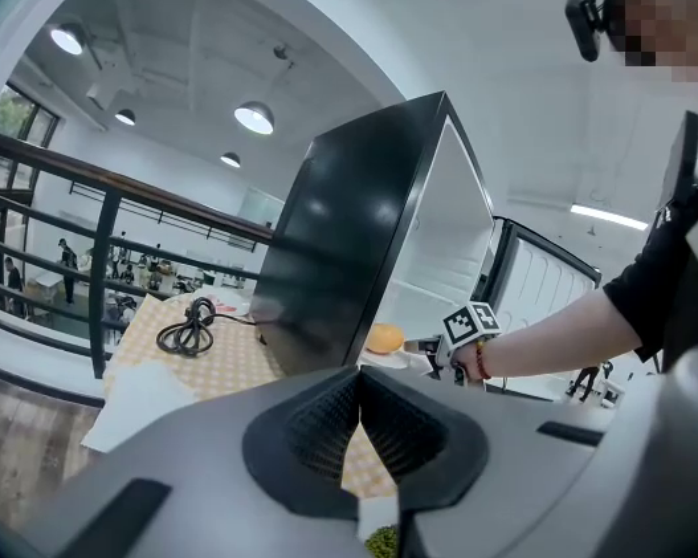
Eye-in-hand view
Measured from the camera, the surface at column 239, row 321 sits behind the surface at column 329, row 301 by 180 mm.
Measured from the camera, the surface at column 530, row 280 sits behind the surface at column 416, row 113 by 218 mm.
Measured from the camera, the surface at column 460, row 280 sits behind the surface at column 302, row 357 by 222 mm.
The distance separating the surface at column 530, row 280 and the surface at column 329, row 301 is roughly 546 mm.
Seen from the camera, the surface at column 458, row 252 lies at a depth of 519 mm.
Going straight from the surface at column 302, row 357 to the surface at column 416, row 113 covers 381 mm.
